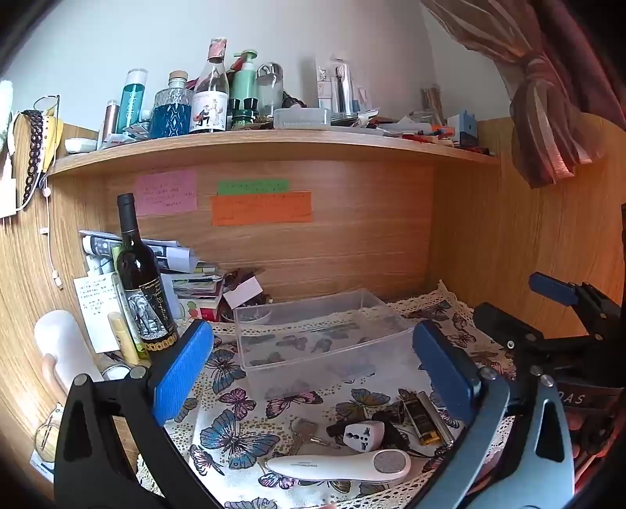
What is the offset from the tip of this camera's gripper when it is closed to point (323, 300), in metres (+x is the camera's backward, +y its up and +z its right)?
(-0.314, -0.052, 0.019)

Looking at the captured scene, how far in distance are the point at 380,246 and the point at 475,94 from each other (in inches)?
17.90

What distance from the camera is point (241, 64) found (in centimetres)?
32.3

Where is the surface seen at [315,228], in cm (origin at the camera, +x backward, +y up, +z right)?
(-51.1, 5.3, 0.5)

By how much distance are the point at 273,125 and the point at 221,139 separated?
65 mm

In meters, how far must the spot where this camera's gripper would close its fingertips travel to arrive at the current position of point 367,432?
0.18

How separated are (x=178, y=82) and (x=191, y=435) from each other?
46.3cm

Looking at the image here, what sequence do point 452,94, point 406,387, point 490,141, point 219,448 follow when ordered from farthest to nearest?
point 452,94 > point 490,141 > point 406,387 > point 219,448

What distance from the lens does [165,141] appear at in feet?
0.70

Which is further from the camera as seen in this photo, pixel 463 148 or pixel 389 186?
pixel 389 186

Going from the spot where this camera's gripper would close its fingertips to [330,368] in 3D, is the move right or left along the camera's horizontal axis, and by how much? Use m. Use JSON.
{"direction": "right", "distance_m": 0.023}

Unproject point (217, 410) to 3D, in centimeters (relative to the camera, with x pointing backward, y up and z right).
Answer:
(-25.4, -21.1, -12.9)

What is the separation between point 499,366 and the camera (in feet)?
0.91

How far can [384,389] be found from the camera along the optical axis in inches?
11.79

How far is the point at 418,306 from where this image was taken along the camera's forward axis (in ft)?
1.68

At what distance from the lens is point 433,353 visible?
0.08 metres

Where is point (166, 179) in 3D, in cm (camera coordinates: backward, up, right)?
(-40.6, 15.0, -29.6)

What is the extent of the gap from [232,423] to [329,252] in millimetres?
392

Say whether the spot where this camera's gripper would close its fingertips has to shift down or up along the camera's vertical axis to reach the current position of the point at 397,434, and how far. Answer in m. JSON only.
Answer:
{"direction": "down", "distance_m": 0.173}

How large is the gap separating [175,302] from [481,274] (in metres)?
0.58

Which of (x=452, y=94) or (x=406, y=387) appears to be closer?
(x=406, y=387)

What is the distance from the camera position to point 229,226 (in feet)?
1.54

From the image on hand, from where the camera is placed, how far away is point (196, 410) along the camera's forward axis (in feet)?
0.81

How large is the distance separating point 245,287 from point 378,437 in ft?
1.11

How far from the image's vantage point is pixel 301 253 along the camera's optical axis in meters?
0.52

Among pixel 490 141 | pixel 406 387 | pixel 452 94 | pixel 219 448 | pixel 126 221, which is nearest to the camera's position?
pixel 219 448

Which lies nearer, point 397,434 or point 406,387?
point 397,434
